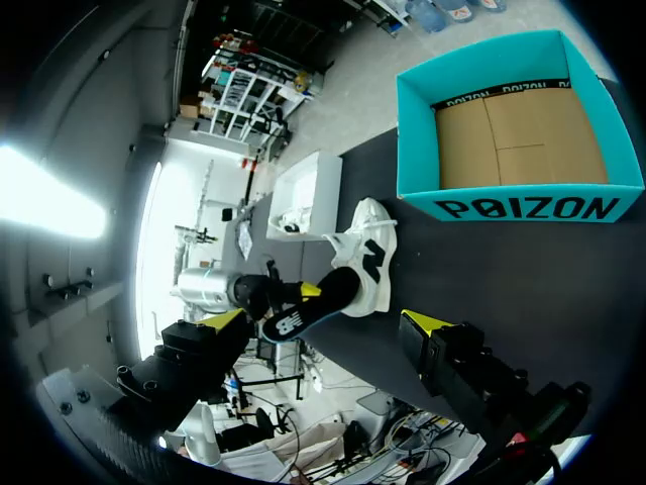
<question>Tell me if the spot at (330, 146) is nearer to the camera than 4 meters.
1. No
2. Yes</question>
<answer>2. Yes</answer>
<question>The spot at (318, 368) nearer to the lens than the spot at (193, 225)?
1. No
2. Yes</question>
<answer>2. Yes</answer>
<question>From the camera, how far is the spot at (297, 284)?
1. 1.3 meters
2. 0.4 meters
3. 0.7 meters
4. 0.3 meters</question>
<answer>2. 0.4 meters</answer>
